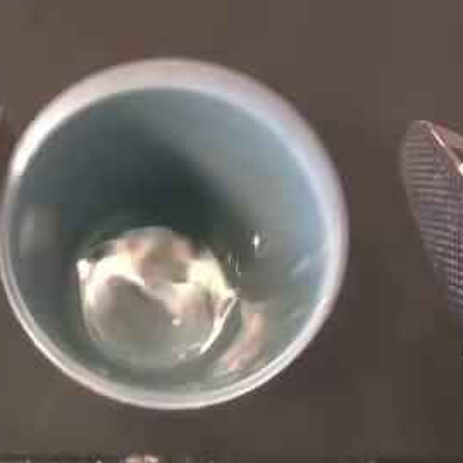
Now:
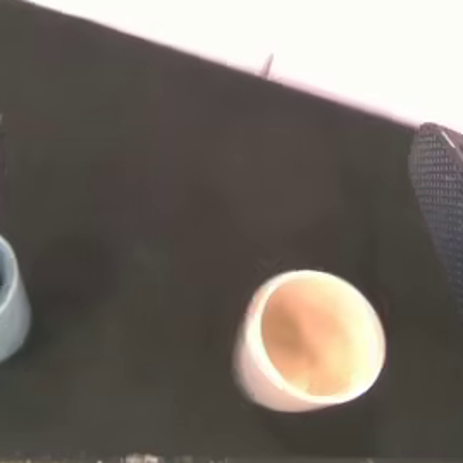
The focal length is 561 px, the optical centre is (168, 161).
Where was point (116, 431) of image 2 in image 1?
out of view
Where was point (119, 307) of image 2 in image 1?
[407, 275]
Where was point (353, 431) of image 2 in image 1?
out of view
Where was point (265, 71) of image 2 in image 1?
out of view
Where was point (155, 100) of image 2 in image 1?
out of view
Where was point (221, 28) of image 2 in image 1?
out of view
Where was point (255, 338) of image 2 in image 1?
out of view
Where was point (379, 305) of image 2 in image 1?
out of view
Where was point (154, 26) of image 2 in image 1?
out of view
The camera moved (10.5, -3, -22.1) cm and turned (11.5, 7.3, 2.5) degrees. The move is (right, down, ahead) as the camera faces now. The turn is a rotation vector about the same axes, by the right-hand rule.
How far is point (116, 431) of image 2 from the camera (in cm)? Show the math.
Match in image 1: out of view, so can't triangulate
Depth by eye ≈ 38.8 cm
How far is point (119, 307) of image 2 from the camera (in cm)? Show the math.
Match in image 1: (407, 275)
Lens distortion: small
Without the rotation = (407, 275) rotated by (-11.5, -7.3, -2.5) degrees = (345, 381)
Disparity in x = 345 − 119 = 226 px
Pixels from centre = 345 − 168 = 177 px
Depth = (focal length × move right − pixels from centre × move ahead) / disparity = (561 × 10.5 − 177 × (-22.1)) / 226 = (5890.5 − (-3911.7)) / 226 = 9802.2 / 226 = 43.4 cm
